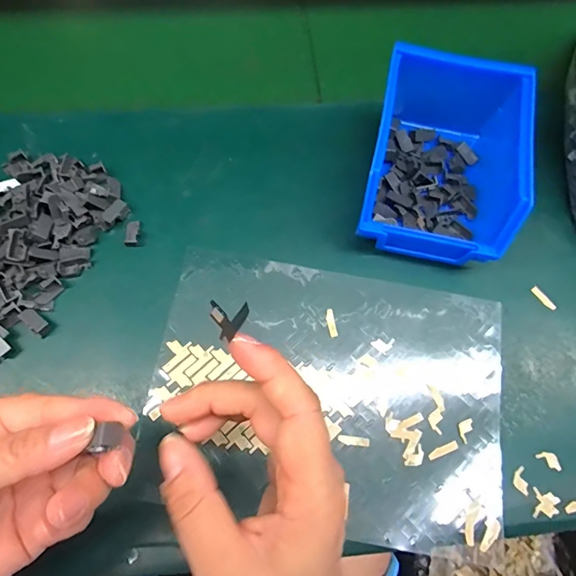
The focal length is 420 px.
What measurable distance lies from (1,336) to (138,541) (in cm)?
17.0

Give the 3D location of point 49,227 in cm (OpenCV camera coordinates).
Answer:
(-18.5, -4.7, 32.8)

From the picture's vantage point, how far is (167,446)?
6.65 inches

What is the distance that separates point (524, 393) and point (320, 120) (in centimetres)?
27.5

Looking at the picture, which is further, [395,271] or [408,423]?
[395,271]

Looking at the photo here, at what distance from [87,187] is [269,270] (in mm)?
163

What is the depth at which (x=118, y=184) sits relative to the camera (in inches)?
13.65

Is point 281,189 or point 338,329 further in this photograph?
point 281,189

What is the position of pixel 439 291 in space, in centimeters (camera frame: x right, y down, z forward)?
(12.0, 0.3, 33.4)

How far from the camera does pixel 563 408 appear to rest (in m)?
0.308

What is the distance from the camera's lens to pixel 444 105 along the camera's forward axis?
1.157ft

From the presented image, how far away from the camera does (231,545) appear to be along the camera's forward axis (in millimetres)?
153

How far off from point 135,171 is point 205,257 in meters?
0.100

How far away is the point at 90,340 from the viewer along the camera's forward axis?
31.7 centimetres

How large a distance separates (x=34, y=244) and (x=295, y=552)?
0.292 metres

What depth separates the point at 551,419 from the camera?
30.6 centimetres

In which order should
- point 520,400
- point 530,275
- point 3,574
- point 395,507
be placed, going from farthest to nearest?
point 530,275, point 520,400, point 395,507, point 3,574

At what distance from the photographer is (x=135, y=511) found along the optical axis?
27.9 centimetres

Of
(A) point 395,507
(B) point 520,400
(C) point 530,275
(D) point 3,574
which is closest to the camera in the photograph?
(D) point 3,574

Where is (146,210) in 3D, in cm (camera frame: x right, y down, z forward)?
(-11.6, -6.3, 34.6)

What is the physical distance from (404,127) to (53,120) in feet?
1.010

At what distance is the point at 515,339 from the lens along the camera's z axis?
0.322 metres

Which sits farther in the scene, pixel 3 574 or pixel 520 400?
pixel 520 400
